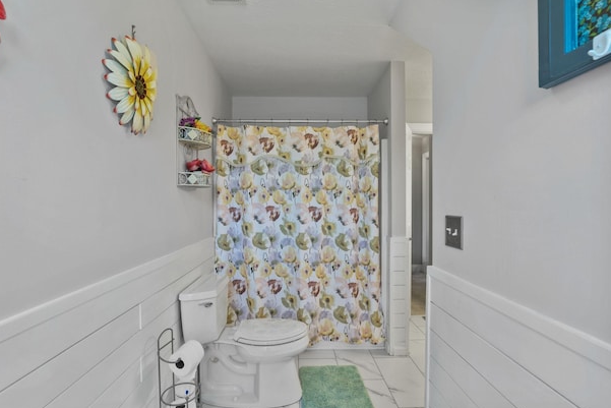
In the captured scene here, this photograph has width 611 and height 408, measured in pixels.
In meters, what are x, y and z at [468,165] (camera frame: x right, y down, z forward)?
(0.57, -0.13, 1.29)

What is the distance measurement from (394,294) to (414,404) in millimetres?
869

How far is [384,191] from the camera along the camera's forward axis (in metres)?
3.04

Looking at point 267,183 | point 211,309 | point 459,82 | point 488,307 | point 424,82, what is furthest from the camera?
point 424,82

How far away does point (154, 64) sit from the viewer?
151cm

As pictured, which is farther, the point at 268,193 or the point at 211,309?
the point at 268,193

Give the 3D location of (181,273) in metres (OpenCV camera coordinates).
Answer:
(-0.68, 0.38, 2.00)

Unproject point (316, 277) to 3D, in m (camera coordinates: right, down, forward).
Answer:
(0.09, 0.58, 2.92)

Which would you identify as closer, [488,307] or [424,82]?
[488,307]

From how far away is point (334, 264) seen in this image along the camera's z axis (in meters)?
2.93

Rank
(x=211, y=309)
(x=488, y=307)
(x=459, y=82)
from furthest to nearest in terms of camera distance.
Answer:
(x=211, y=309), (x=459, y=82), (x=488, y=307)

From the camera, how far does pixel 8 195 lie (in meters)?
0.81

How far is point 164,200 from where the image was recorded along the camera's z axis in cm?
177

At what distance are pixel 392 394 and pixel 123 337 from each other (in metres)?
1.80

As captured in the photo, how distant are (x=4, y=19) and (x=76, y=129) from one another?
1.07 ft

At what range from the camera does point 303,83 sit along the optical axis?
3.46 m

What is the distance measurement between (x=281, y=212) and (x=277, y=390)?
4.09ft

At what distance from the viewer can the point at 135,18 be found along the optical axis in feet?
4.76

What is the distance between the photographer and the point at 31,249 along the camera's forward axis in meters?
0.87

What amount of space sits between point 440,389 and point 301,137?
6.36 ft

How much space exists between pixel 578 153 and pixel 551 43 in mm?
258

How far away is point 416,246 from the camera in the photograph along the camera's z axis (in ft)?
20.3
